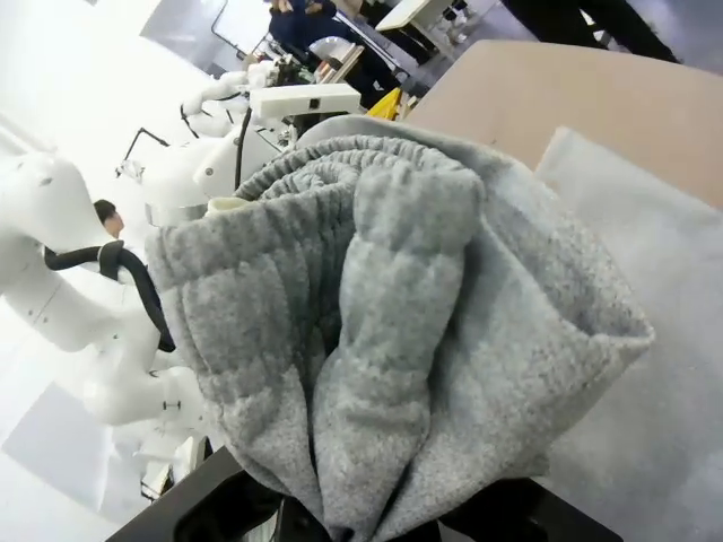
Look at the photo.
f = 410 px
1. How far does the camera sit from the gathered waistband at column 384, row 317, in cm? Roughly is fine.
It's roughly 7 cm from the lens.
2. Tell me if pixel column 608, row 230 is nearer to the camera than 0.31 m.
yes
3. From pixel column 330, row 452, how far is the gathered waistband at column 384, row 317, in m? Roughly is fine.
Roughly 0.03 m in a straight line.
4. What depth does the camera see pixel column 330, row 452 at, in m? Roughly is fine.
0.07 m, roughly.
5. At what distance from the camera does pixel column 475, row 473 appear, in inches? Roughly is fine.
I'd say 3 in.
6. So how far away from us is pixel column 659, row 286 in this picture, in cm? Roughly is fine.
Roughly 20 cm.
